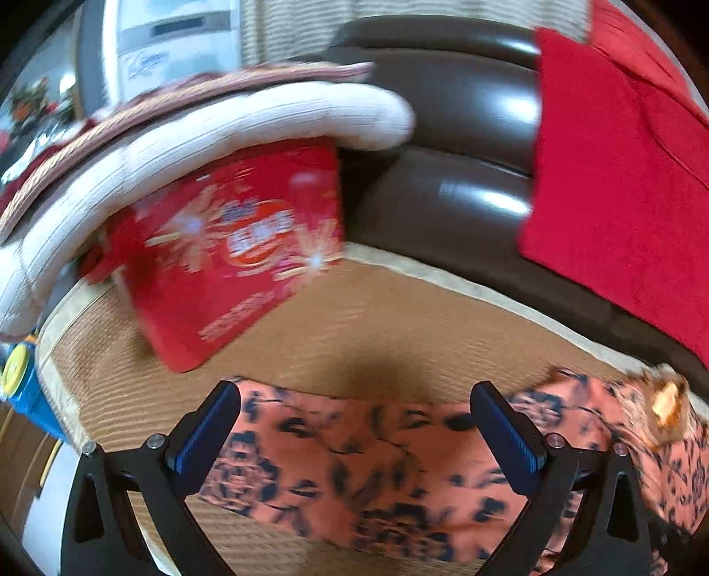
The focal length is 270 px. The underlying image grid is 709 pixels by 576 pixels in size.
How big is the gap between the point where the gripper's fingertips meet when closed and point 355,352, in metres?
0.18

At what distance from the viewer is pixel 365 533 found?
160 mm

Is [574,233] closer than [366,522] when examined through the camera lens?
No

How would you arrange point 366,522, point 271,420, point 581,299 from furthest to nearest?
point 581,299
point 271,420
point 366,522

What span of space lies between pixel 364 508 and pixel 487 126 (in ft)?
1.86

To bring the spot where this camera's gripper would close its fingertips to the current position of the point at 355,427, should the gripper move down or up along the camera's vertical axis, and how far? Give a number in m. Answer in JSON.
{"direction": "down", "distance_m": 0.079}

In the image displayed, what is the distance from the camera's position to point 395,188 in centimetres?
43.5

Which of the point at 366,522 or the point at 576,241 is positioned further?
the point at 576,241

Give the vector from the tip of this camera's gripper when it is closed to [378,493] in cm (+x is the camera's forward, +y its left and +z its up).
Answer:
(5.7, -2.1, -12.2)

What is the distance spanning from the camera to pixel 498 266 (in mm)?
391

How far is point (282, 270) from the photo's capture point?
1.116 ft

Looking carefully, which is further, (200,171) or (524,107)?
(524,107)

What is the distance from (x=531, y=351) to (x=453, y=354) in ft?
0.35

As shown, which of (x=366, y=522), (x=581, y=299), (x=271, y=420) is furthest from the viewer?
(x=581, y=299)

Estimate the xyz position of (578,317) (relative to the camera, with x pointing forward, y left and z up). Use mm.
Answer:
(341, -373, -21)

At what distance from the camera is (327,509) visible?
17.6cm

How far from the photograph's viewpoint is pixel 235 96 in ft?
0.55

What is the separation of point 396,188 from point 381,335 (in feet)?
0.85

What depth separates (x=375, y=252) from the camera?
0.46 m

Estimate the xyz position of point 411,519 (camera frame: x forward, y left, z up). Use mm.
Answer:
(168, -47, -174)

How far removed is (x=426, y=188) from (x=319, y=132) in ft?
0.76

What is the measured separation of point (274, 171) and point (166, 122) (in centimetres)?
14.7

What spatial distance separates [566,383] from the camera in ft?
0.70

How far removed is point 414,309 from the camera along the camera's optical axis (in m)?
0.36

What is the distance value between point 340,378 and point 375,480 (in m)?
0.12

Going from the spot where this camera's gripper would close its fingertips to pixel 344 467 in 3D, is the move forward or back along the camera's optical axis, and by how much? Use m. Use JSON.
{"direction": "forward", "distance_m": 0.076}

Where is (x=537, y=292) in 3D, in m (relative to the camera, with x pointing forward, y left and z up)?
(0.369, -0.294, 0.020)
